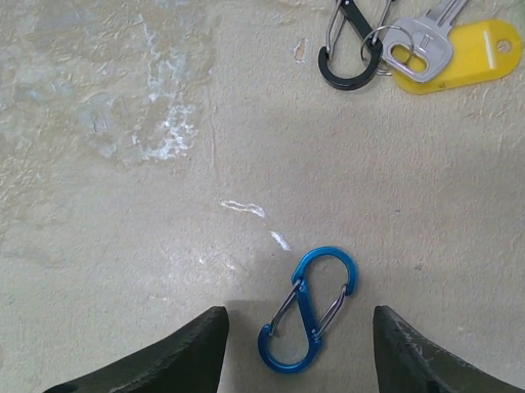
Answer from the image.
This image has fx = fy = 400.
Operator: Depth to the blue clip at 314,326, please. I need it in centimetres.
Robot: About 15.1cm.
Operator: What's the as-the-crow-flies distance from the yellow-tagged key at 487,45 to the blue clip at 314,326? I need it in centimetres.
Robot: I get 12.3cm.
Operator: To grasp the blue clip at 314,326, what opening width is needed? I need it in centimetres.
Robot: Just about 1.9cm.
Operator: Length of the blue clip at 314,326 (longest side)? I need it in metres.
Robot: 0.052m, roughly.
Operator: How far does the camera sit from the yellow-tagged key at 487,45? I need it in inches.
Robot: Close to 5.8in.
